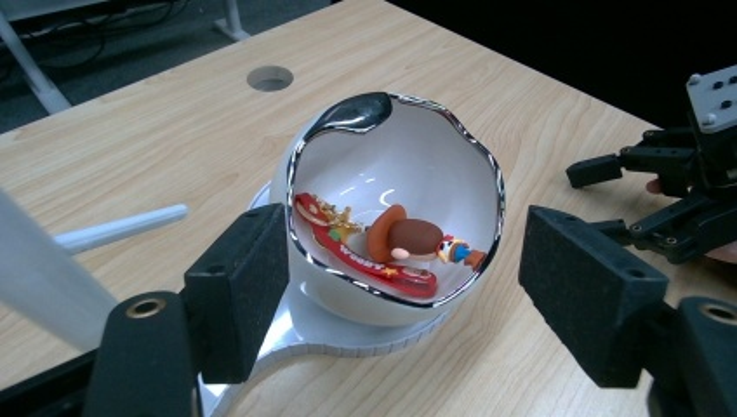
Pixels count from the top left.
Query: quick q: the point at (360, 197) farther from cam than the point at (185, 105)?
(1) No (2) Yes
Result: 1
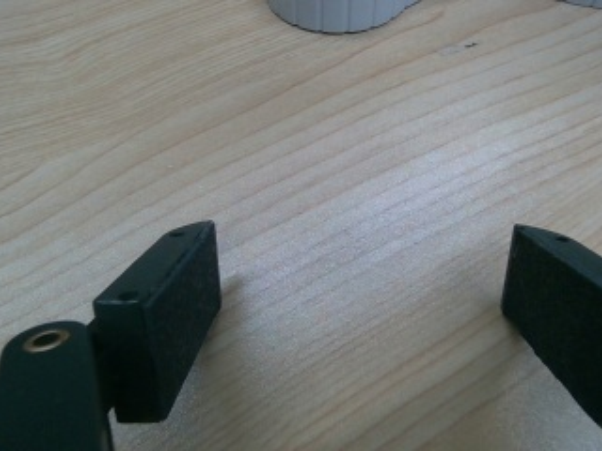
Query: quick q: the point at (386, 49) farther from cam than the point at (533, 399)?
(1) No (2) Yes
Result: 2
